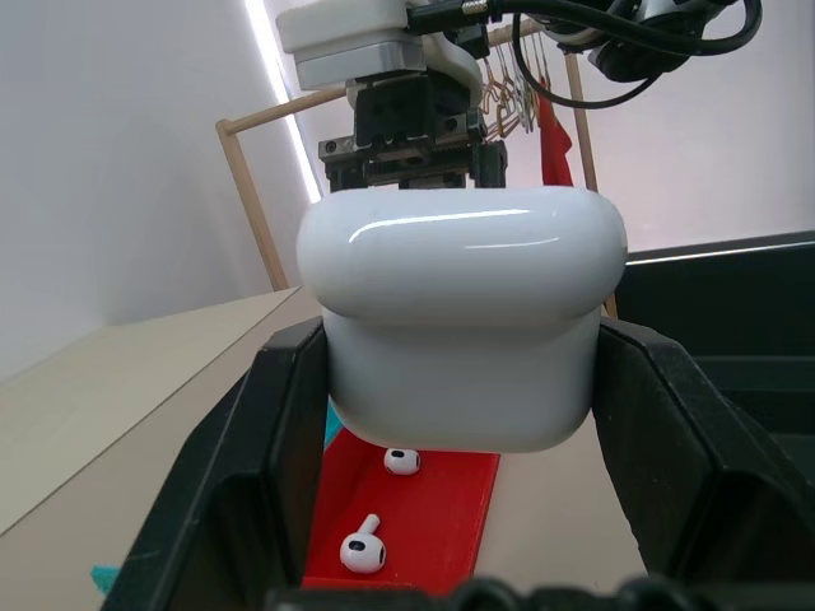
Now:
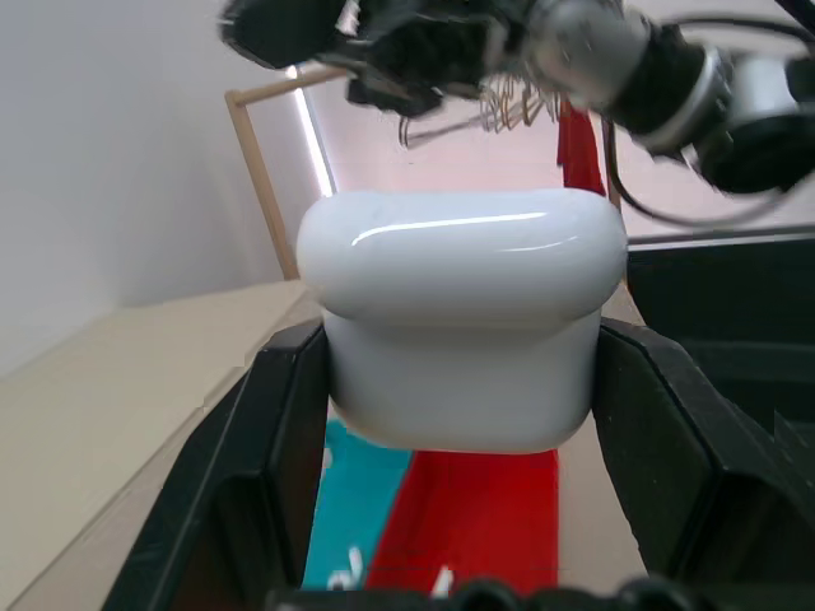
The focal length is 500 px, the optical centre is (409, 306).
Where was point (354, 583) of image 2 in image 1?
hidden
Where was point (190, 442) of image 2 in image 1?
on the gripper
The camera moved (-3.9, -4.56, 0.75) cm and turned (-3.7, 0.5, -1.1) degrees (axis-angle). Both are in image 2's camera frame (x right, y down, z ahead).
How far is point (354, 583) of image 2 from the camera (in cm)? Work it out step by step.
Same point in image 1: hidden, so can't triangulate
Estimated depth: about 23.1 cm
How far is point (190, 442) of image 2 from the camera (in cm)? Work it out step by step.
Same point in image 1: it moves with the camera, so can't triangulate
Estimated depth: about 6.5 cm
